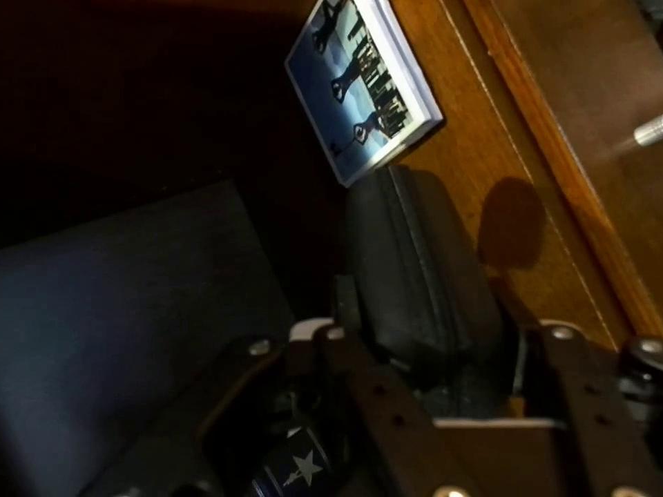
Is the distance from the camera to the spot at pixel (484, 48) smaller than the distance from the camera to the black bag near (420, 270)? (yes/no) no
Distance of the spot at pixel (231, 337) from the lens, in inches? ~22.6in
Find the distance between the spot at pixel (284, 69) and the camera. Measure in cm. ~41.9cm
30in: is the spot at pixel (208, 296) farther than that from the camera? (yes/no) no
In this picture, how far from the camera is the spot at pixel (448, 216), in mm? ~181mm
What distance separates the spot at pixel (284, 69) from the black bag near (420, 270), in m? ~0.310m
